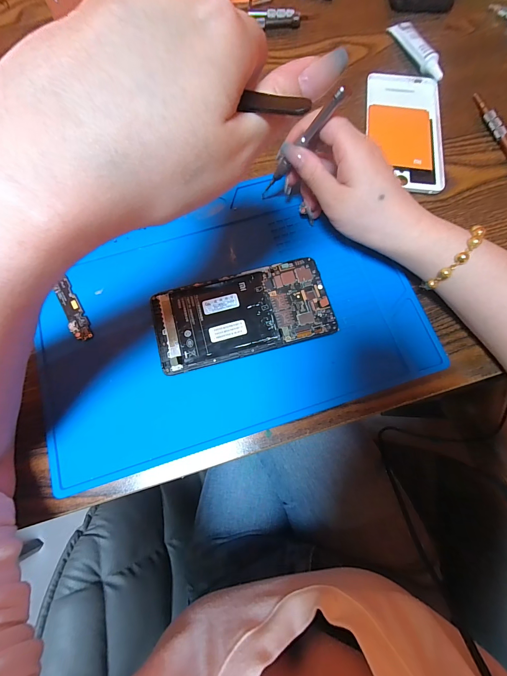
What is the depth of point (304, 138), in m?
0.236
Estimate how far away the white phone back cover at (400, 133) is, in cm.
30.8
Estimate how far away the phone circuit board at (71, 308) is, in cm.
25.5
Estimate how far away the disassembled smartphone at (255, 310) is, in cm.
25.2
